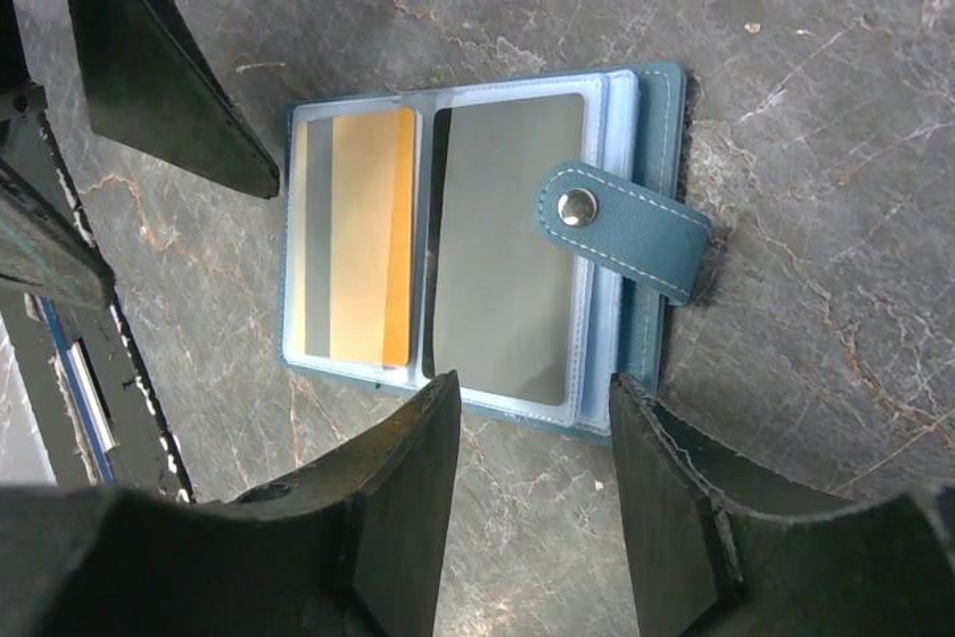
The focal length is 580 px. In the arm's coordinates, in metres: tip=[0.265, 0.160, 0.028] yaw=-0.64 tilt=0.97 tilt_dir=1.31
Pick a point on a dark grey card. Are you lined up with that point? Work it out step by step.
Dark grey card: pixel (504, 246)
Going straight down, the gripper lands at: (555, 379)
Error right in the image ~ -0.016 m
Error up in the image ~ 0.038 m
Image right, in the arm's axes = (cos(yaw), sin(yaw)) = (cos(-0.64), sin(-0.64)) = (0.802, -0.597)
Image up, in the arm's axes = (-sin(yaw), cos(yaw)) = (0.597, 0.802)
Move = error right * image right + error up * image up = -0.016 * (0.802, -0.597) + 0.038 * (0.597, 0.802) = (0.010, 0.040) m
Goal = tip + move = (0.265, 0.160) + (0.010, 0.040) = (0.275, 0.200) m
Distance to move = sqrt(0.010**2 + 0.040**2) = 0.041 m
Lined up (within 0.02 m)? 0.041 >= 0.02, so no
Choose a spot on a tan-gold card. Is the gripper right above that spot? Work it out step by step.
Tan-gold card: pixel (358, 239)
Going straight down, the gripper lands at: (555, 379)
Error right in the image ~ -0.077 m
Error up in the image ~ 0.043 m
Image right, in the arm's axes = (cos(yaw), sin(yaw)) = (cos(-0.64), sin(-0.64)) = (0.802, -0.597)
Image up, in the arm's axes = (-sin(yaw), cos(yaw)) = (0.597, 0.802)
Move = error right * image right + error up * image up = -0.077 * (0.802, -0.597) + 0.043 * (0.597, 0.802) = (-0.036, 0.080) m
Goal = tip + move = (0.265, 0.160) + (-0.036, 0.080) = (0.229, 0.240) m
Distance to move = sqrt((-0.036)**2 + 0.080**2) = 0.088 m
Lined up (within 0.02 m)? 0.088 >= 0.02, so no
